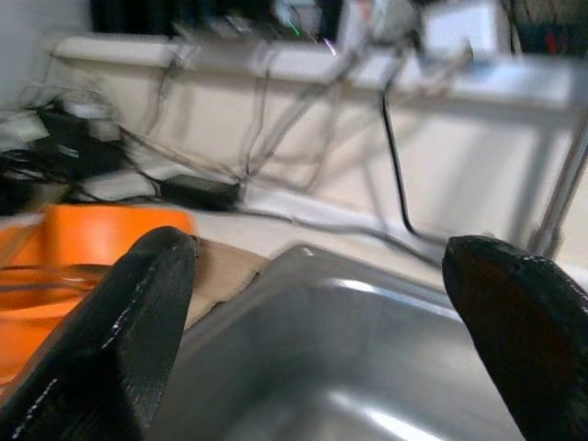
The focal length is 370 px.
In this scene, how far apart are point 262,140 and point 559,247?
407 mm

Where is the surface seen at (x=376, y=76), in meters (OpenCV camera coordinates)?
(0.096, -0.159, 0.425)

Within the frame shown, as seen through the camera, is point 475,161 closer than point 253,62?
Yes

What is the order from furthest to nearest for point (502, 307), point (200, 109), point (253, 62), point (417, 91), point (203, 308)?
point (200, 109) > point (253, 62) > point (417, 91) > point (203, 308) > point (502, 307)

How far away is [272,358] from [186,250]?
1.202 ft

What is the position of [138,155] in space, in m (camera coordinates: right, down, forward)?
(-0.305, -0.115, 0.722)

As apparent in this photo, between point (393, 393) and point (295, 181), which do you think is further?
point (295, 181)

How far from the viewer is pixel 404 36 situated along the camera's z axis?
16.44 inches

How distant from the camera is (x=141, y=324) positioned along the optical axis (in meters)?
0.064

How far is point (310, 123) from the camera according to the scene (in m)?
0.517

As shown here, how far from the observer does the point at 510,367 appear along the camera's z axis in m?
0.075

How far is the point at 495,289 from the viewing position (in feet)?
0.254

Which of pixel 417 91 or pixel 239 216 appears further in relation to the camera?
pixel 239 216

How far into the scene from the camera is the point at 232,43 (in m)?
0.484

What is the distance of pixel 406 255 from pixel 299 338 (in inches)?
6.86

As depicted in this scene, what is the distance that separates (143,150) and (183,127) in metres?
0.119

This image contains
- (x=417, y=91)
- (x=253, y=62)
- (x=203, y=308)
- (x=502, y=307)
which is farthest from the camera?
(x=253, y=62)

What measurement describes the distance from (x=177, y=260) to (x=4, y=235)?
14.77 inches

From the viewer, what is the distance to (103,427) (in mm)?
58

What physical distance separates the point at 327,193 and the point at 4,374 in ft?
1.341

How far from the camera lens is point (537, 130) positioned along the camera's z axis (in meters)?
0.387

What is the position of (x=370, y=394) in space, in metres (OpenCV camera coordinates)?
(0.094, 0.220, 0.444)

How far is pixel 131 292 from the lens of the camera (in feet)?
0.214
